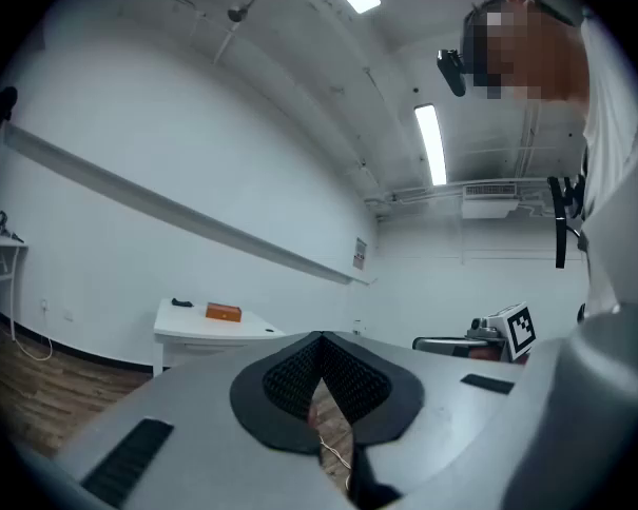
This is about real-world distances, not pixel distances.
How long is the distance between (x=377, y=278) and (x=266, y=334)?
278.5cm

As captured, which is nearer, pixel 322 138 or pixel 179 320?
pixel 179 320

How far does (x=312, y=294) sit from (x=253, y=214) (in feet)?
4.512

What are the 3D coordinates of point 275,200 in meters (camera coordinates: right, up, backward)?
(-0.465, 0.585, -1.628)

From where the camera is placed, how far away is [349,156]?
2144mm

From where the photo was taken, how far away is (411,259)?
2.914 m

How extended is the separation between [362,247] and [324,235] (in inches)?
44.23

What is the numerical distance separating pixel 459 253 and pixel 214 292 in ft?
12.152

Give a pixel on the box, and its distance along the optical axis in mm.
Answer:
(224, 313), 973 mm

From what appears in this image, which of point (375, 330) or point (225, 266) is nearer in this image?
point (225, 266)

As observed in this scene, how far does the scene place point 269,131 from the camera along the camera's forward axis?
150.4 centimetres

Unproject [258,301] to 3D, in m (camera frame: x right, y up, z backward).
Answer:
(-0.658, -0.516, -1.646)

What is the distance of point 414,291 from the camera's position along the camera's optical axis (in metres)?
2.677

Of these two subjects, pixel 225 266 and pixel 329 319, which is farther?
pixel 329 319

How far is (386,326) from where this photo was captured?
277.2cm

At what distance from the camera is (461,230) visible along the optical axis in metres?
2.416

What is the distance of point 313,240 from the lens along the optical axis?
2056 mm

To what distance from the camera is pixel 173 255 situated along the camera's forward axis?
3.449 feet
